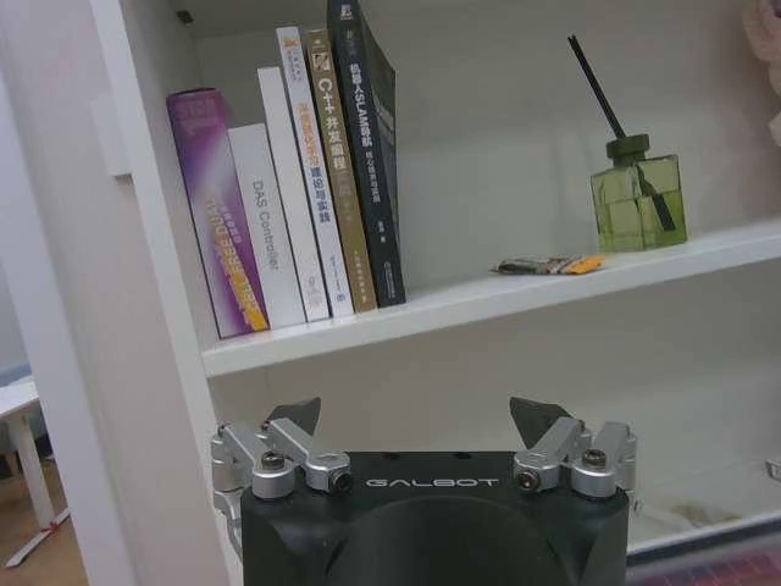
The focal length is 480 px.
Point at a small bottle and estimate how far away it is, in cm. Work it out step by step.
Position in the image: (638, 198)
Opposite edges: (593, 198), (680, 187)
Size in the image = sqrt((680 - 593)^2 + (198 - 187)^2) = 88 px
Physical size ≈ 9.0 cm
Depth = focal length * physical size / size in the image = 480 * 9.0 / 88 = 49.1 cm
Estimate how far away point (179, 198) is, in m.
0.376
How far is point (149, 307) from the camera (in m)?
0.573
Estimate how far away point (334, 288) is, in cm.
40.8
